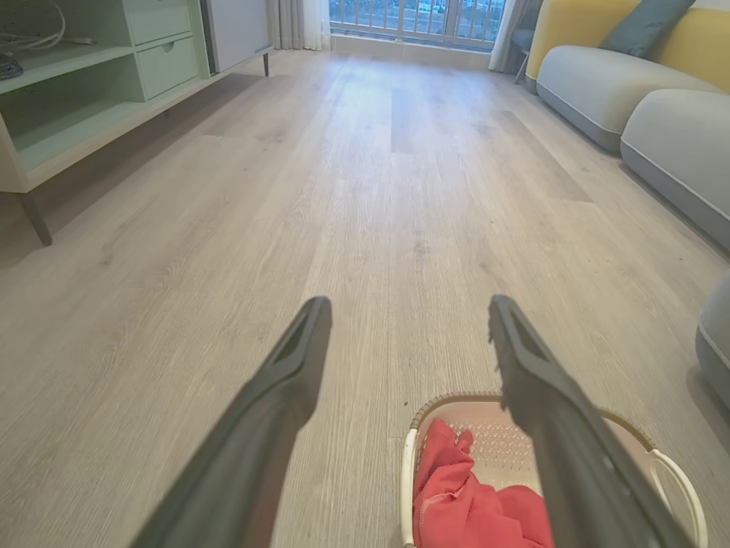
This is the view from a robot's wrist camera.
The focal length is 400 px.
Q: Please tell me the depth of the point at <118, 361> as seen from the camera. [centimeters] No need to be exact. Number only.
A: 75
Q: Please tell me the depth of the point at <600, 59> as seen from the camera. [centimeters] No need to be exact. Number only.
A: 195
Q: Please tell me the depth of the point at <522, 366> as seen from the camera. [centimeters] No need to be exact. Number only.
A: 8
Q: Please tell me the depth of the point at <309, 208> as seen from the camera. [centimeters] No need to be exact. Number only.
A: 121
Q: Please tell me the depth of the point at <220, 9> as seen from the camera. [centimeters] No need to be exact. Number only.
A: 167
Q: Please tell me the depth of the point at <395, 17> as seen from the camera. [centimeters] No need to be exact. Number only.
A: 359
